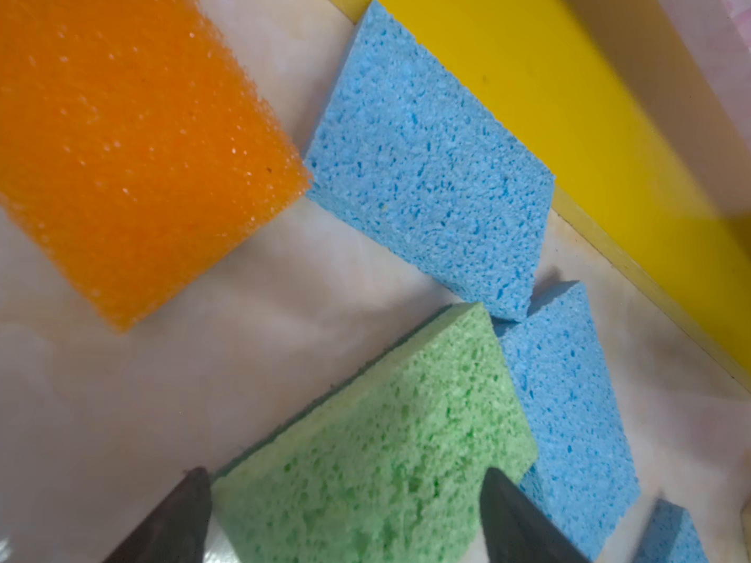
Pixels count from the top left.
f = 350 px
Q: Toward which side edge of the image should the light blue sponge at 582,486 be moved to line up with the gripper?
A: left
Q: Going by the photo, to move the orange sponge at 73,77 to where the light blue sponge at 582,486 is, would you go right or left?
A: right
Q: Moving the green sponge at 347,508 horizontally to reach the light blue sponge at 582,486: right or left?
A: right
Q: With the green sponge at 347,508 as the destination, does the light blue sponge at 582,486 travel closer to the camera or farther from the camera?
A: closer
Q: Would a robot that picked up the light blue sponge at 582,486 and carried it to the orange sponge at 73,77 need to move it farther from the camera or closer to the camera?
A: closer
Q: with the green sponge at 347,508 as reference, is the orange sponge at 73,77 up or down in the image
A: up
